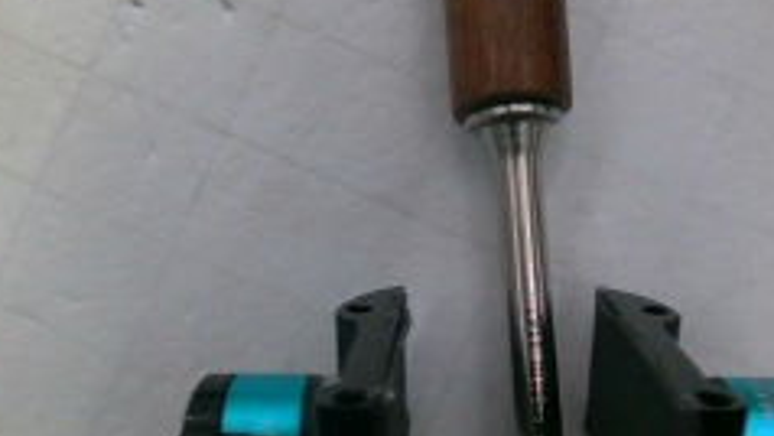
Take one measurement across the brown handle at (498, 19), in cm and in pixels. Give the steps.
Real span: about 1.6 cm
Opposite edges: (445, 24), (562, 15)
Apparent span = sqrt((562 - 445)^2 + (24 - 15)^2) = 117 px
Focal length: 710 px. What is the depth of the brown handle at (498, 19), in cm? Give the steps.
Depth = focal length * real span / apparent span = 710 * 1.6 / 117 = 9.7 cm
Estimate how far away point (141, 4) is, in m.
0.111
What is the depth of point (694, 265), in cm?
11.0
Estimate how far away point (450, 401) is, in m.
0.111
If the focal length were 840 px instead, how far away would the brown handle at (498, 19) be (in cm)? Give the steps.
Depth = focal length * real span / apparent span = 840 * 1.6 / 117 = 11.5 cm
